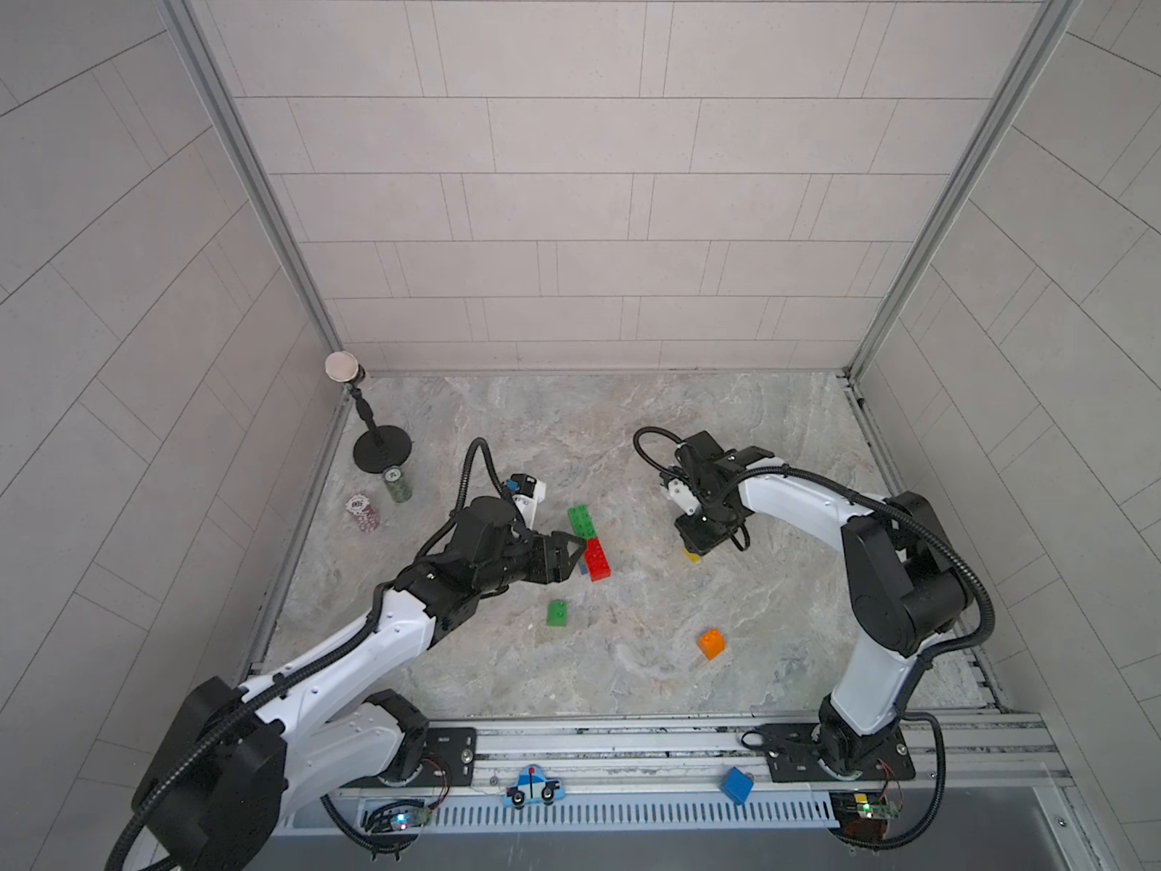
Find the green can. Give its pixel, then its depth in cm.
(395, 480), 95.2 cm
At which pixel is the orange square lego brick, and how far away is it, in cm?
(713, 644), 82.3 cm
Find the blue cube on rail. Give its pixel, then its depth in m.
(737, 784), 0.695 m
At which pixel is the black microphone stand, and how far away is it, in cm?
(382, 450), 104.8 cm
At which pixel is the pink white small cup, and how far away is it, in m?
(366, 517), 0.920 m
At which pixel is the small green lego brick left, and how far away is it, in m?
(556, 614), 0.848 m
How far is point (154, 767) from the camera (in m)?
0.41
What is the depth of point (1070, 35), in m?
0.71
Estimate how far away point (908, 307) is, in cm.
106.8
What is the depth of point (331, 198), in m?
0.94
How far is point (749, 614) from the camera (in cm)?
86.8
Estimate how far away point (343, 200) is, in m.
0.94
